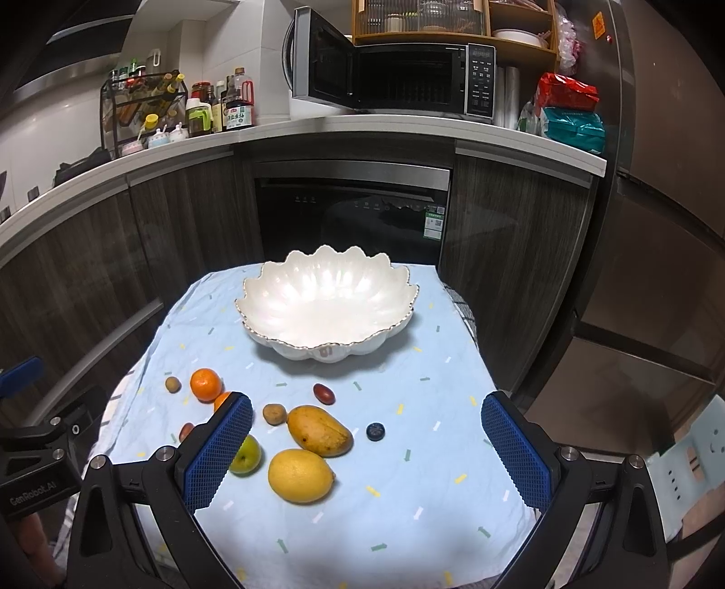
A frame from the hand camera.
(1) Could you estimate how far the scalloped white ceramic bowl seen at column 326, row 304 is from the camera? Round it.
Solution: The camera is 49 centimeters from the scalloped white ceramic bowl seen at column 326, row 304.
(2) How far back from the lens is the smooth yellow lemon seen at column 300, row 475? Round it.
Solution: Around 21 centimeters.
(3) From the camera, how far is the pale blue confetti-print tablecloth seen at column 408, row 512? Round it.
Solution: Depth: 22 centimeters.
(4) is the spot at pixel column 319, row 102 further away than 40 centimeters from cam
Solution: yes
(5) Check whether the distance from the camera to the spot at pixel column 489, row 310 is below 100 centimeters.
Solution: yes
